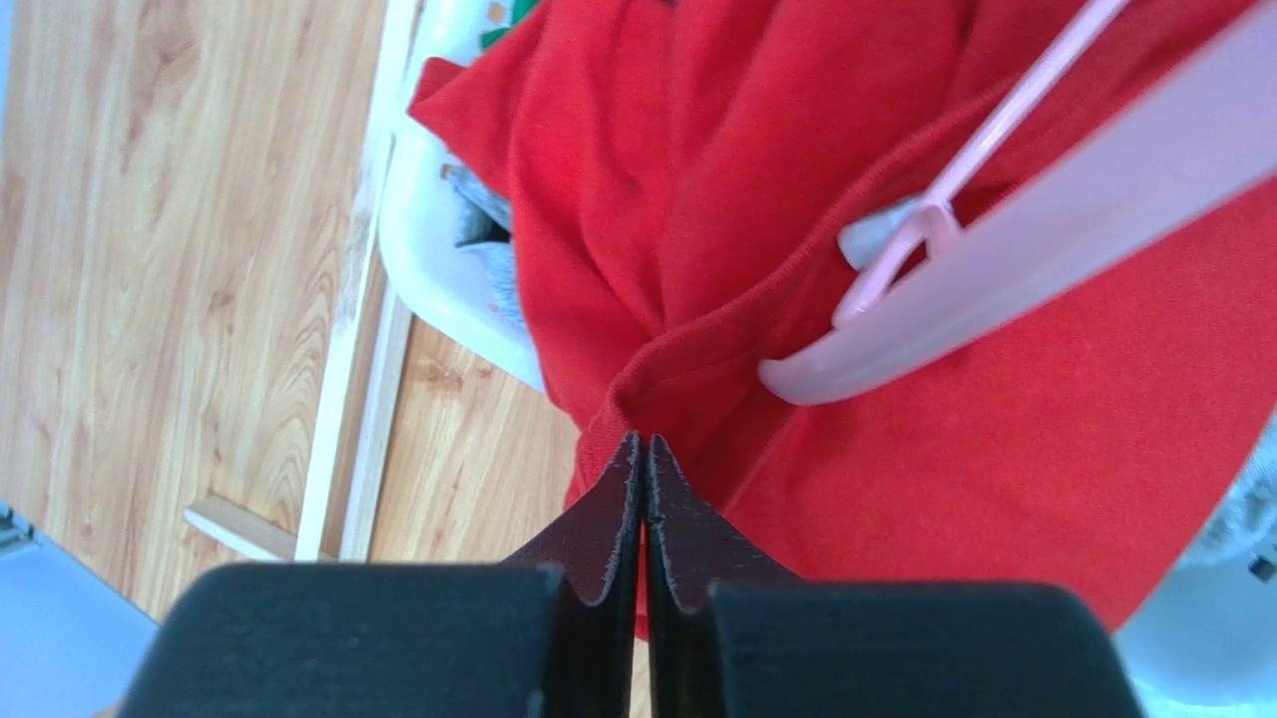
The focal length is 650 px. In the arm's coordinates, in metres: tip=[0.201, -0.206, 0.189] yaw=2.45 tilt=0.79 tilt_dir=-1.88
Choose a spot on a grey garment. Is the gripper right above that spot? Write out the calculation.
Grey garment: pixel (1239, 530)
Where the gripper would land: (675, 425)
Offset right in the picture ≈ 0.156 m
Offset up in the picture ≈ -0.036 m
Picture right, in the arm's axes = (cos(yaw), sin(yaw)) = (cos(2.45), sin(2.45)) = (-0.770, 0.638)
Picture up, in the arm's axes = (-sin(yaw), cos(yaw)) = (-0.638, -0.770)
Move = offset right * picture right + offset up * picture up = 0.156 * (-0.770, 0.638) + (-0.036) * (-0.638, -0.770) = (-0.097, 0.127) m
New position = tip + move = (0.201, -0.206) + (-0.097, 0.127) = (0.104, -0.079) m
Length of the move = sqrt((-0.097)^2 + 0.127^2) = 0.160 m
Lined up (within 0.02 m)? 0.160 >= 0.02, so no
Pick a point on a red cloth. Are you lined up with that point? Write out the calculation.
Red cloth: pixel (689, 131)
Where the gripper would land: (675, 425)
Offset right in the picture ≈ -0.004 m
Offset up in the picture ≈ 0.078 m
Picture right, in the arm's axes = (cos(yaw), sin(yaw)) = (cos(2.45), sin(2.45)) = (-0.770, 0.638)
Picture up, in the arm's axes = (-sin(yaw), cos(yaw)) = (-0.638, -0.770)
Move = offset right * picture right + offset up * picture up = -0.004 * (-0.770, 0.638) + 0.078 * (-0.638, -0.770) = (-0.047, -0.063) m
New position = tip + move = (0.201, -0.206) + (-0.047, -0.063) = (0.154, -0.269) m
Length of the move = sqrt((-0.047)^2 + (-0.063)^2) = 0.079 m
Lined up (within 0.02 m)? 0.079 >= 0.02, so no
